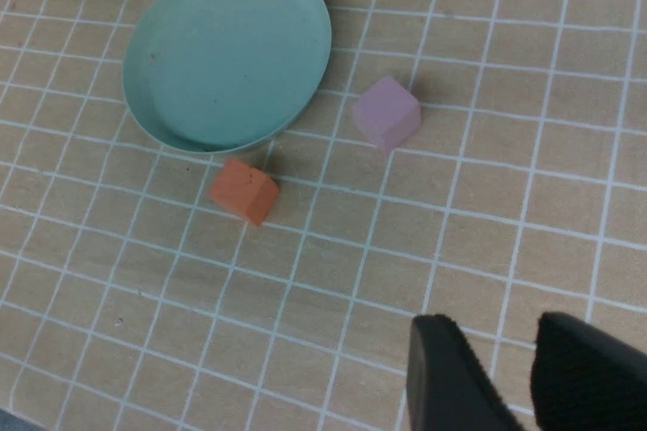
**Question:** Please check if the pink cube's width goes beyond 67 mm.
A) Yes
B) No
**Answer:** B

**Question:** Okay, the pink cube versus the toast plate: which one's closer to the camera?
A) the toast plate
B) the pink cube
**Answer:** B

**Question:** Say how far the toast plate @ <227, 57> is from the pink cube @ <386, 108>.
A) 44 mm
B) 85 mm
C) 165 mm
D) 23 mm
**Answer:** C

